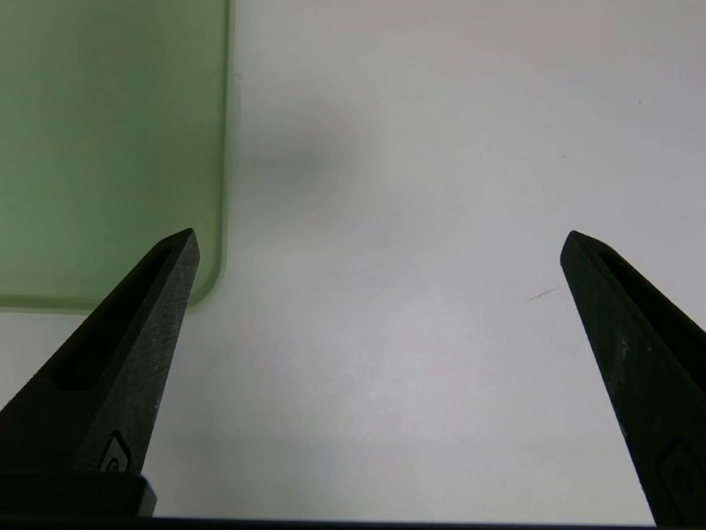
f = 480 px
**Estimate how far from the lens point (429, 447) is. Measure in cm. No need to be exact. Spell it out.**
thirty centimetres

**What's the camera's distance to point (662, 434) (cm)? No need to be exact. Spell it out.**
eight centimetres

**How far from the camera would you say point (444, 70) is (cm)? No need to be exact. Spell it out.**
twenty-nine centimetres

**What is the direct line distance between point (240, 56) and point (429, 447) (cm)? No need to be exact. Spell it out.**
twenty-six centimetres

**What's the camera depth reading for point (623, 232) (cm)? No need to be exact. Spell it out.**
thirty-one centimetres

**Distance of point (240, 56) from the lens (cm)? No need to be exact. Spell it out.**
twenty-seven centimetres

